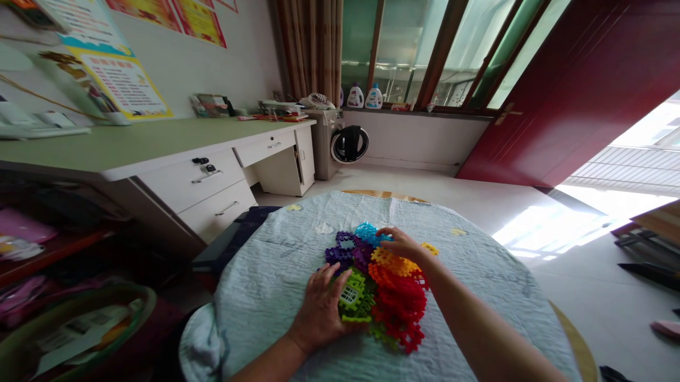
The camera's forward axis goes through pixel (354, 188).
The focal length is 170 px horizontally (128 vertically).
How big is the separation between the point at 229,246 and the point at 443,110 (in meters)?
2.371

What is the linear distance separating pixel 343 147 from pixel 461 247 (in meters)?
1.560

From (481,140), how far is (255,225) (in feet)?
7.590

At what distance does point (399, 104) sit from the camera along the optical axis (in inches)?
72.53

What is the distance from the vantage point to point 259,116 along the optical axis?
109.0cm

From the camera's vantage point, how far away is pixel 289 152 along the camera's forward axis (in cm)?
116.0

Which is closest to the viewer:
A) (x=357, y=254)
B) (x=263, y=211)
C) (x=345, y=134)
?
(x=357, y=254)

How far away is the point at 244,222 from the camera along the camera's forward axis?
566 millimetres

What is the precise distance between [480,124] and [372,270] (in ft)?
7.866

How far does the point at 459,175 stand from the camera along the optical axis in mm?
2156

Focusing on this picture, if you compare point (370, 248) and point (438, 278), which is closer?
point (438, 278)

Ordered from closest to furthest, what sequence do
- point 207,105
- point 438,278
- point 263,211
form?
point 438,278 < point 263,211 < point 207,105

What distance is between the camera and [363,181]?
74.34 inches

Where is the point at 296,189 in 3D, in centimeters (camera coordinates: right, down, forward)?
(-50.2, 0.7, 143.7)

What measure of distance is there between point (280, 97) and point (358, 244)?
6.788ft

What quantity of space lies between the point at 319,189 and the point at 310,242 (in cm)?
122.7

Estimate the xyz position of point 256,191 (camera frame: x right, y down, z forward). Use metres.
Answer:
(-0.928, 0.036, 1.566)

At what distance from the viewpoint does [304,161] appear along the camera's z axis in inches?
50.31

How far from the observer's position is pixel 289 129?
97.8cm

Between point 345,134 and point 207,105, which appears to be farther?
point 345,134

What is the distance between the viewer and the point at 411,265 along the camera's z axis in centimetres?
40.8

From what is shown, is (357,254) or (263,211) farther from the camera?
(263,211)

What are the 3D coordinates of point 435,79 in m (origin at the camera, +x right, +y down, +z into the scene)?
(0.807, -1.449, 1.641)
